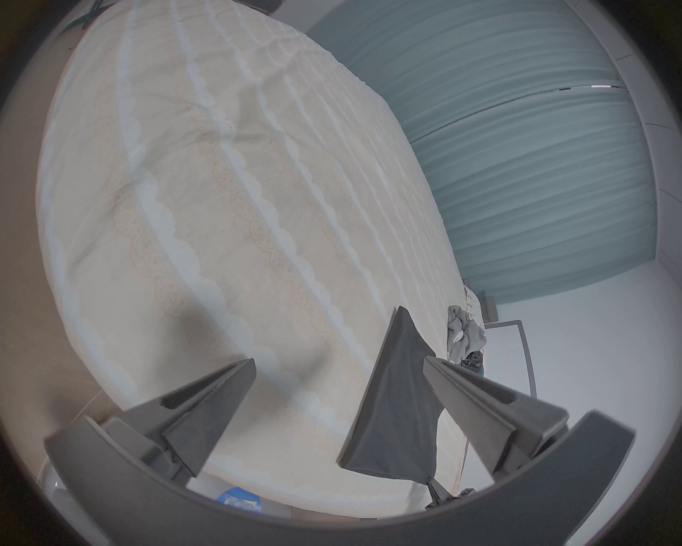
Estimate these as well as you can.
<question>In terms of distance to the camera, which is greater: pixel (350, 249) or pixel (186, 181)?
Options: pixel (186, 181) | pixel (350, 249)</question>
<answer>pixel (350, 249)</answer>
<question>Next: depth of pixel (395, 403) minus depth of pixel (233, 253).
Options: 5.1 centimeters | 9.6 centimeters</question>
<answer>9.6 centimeters</answer>
<question>How much greater is the camera distance to pixel (299, 116) than to pixel (297, 250)?
Options: 2.9 centimeters | 4.1 centimeters</question>
<answer>4.1 centimeters</answer>
<question>I need the actual distance from pixel (233, 253) to pixel (395, 403), not the on-screen one.
Options: 47.8 centimeters | 87.3 centimeters | 26.1 centimeters</question>
<answer>26.1 centimeters</answer>
<question>Pixel (411, 433) — depth?
Options: 10.6 centimeters | 23.3 centimeters</question>
<answer>23.3 centimeters</answer>
